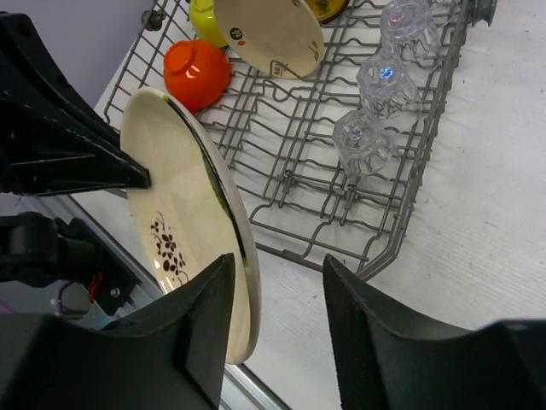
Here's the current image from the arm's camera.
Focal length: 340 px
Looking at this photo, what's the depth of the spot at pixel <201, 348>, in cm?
9.0 cm

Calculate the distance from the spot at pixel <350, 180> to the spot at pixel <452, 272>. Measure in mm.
144 mm

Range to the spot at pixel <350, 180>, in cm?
38.8 cm

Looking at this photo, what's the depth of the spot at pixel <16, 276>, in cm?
41.7 cm

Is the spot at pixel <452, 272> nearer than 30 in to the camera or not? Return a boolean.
true

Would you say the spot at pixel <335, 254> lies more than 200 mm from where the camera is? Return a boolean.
true

